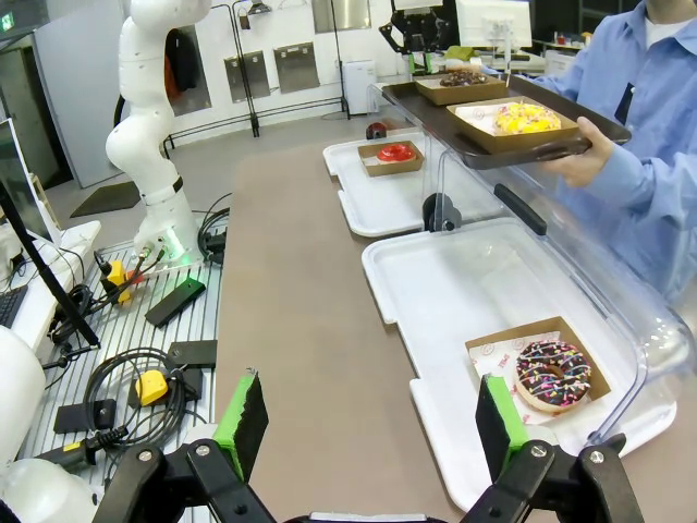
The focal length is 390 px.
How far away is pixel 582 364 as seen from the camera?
39.4 cm

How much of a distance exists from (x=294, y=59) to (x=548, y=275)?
4.221 metres

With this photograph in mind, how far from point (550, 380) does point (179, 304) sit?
751 millimetres

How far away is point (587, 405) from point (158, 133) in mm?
951

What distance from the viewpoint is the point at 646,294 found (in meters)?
0.293

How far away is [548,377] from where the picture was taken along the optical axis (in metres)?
0.389

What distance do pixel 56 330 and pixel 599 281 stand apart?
3.484 feet

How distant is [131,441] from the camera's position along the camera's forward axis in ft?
1.832

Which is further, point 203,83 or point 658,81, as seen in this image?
point 203,83

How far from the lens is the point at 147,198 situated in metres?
0.883

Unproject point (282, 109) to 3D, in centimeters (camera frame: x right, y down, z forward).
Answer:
(-77.2, -187.3, 427.9)

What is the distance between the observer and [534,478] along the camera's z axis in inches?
3.10

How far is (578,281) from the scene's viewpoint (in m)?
0.306

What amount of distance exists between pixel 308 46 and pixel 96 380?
166.15 inches

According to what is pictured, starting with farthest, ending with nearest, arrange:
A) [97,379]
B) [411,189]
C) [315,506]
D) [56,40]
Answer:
[56,40], [411,189], [97,379], [315,506]

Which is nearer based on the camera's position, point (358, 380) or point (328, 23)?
point (358, 380)

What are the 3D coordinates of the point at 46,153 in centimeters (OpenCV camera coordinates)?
(-373.7, -145.4, 368.9)

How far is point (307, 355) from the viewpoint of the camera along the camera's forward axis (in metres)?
0.514

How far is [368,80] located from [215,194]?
91.85 inches

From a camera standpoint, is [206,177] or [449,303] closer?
[449,303]

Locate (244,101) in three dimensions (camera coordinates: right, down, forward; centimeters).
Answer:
(-119.5, -193.0, 412.1)

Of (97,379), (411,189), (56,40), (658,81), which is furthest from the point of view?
(56,40)

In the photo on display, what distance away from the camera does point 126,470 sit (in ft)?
0.266
